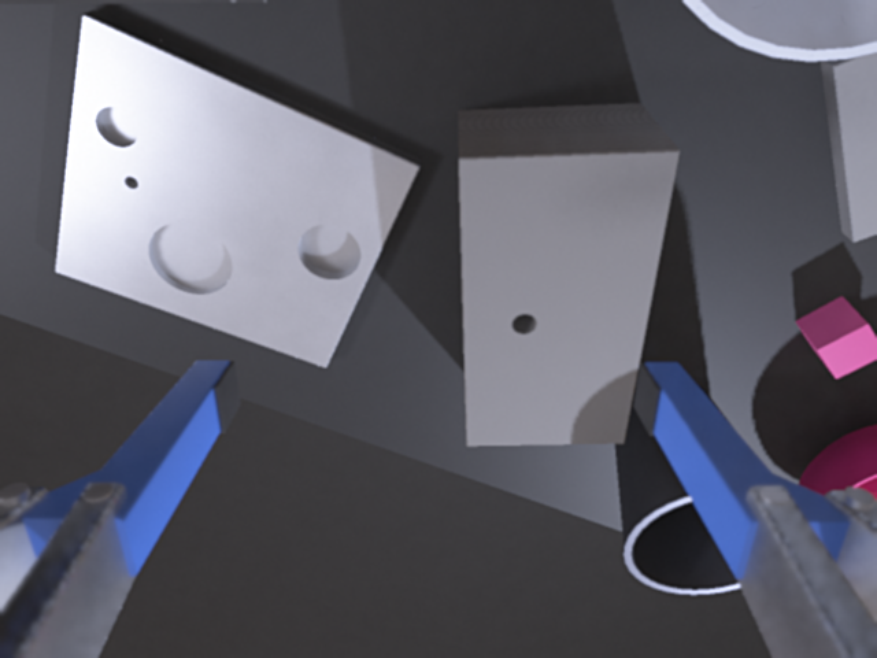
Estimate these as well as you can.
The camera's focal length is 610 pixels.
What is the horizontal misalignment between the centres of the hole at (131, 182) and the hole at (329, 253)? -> Around 8.6 cm
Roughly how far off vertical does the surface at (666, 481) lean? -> Around 8°
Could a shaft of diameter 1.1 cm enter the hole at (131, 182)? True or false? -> False
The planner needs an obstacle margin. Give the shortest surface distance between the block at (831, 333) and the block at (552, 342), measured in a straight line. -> Around 9.1 cm
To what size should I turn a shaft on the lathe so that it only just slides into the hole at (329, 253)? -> Around 2.8 cm
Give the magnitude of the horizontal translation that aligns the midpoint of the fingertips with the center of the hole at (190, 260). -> Around 11.9 cm
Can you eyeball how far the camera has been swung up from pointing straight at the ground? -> Around 36°
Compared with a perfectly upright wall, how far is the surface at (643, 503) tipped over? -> Around 8°
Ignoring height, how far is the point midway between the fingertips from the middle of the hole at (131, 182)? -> Around 13.1 cm
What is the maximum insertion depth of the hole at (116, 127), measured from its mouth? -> Around 0.6 cm
